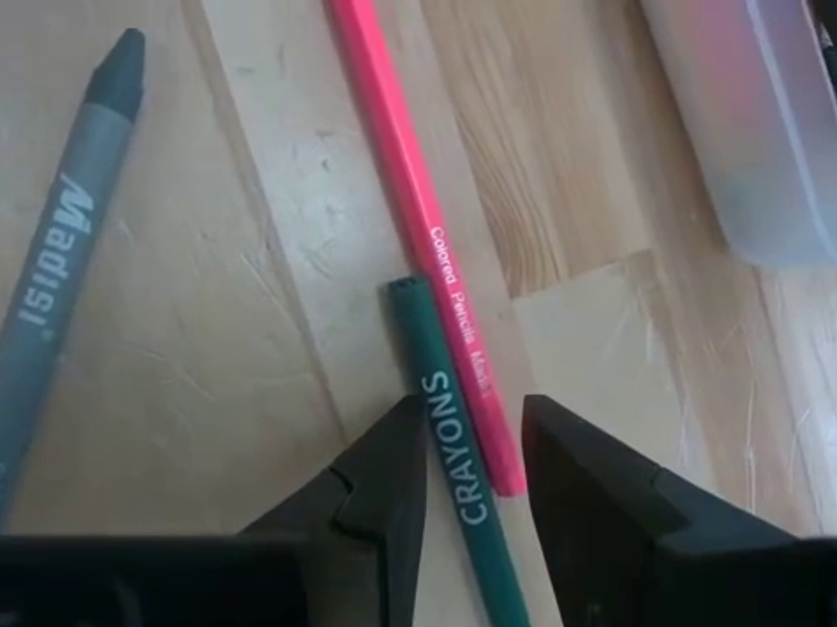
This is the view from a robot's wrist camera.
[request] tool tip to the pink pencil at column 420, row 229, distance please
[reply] The gap is 0.039 meters.
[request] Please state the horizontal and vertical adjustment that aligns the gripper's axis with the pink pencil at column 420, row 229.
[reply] Move 0.011 meters to the left and 0.033 meters up.
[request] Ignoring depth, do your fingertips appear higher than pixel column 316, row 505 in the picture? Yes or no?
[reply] Yes.
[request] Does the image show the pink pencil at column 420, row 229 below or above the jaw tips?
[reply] The pink pencil at column 420, row 229 appears above the jaw tips in the image.
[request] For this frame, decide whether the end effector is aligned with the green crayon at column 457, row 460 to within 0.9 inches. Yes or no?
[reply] Yes
